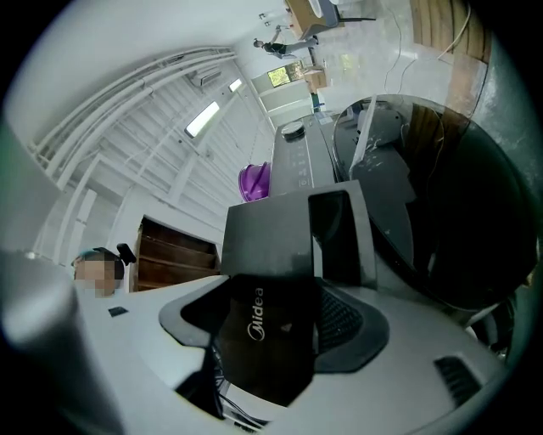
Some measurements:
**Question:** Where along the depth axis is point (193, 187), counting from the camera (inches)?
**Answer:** 75.0 inches

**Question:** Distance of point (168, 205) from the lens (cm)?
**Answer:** 129.7 centimetres

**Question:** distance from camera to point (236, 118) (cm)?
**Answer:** 311.1 centimetres

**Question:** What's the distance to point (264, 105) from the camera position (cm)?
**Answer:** 399.3 centimetres

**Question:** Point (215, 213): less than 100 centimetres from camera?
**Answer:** no

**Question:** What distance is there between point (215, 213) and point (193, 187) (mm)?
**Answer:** 644 millimetres

